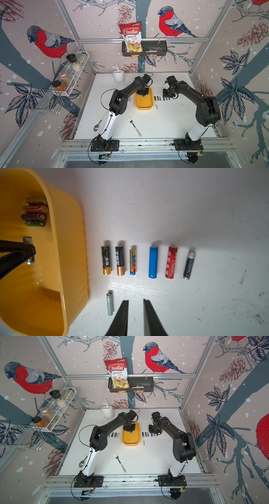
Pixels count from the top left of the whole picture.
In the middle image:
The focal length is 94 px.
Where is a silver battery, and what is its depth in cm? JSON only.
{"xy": [109, 303], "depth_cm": 18.4}
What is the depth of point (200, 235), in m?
0.14
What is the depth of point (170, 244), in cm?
15.1
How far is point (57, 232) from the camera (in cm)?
11.6
